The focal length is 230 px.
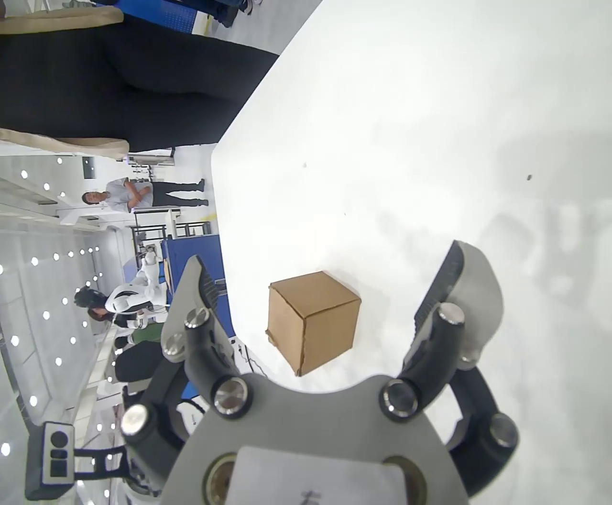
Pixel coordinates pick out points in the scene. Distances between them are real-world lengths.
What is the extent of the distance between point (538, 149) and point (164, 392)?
0.725 ft

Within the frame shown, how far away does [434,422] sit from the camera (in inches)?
8.24

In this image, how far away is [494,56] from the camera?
0.15m

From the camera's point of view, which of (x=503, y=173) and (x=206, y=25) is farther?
(x=206, y=25)

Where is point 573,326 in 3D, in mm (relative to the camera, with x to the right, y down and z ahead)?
(154, 54, 131)

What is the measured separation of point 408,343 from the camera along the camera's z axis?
0.22 m

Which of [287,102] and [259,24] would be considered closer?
[287,102]

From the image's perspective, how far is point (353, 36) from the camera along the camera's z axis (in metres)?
0.23

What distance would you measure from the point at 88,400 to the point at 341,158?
6.73 metres

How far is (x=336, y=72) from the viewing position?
254mm

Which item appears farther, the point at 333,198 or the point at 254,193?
the point at 254,193

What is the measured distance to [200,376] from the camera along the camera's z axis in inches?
2.43

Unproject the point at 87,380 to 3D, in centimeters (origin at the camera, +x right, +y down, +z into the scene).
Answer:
(-492.0, 300.5, 426.2)

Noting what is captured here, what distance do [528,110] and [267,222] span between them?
0.37m

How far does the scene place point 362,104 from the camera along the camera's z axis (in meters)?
0.23

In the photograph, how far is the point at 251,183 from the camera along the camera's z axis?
0.47 m

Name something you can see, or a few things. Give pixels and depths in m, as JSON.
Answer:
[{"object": "carton", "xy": [313, 320], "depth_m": 0.232}]

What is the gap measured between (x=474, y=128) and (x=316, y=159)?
0.586 feet
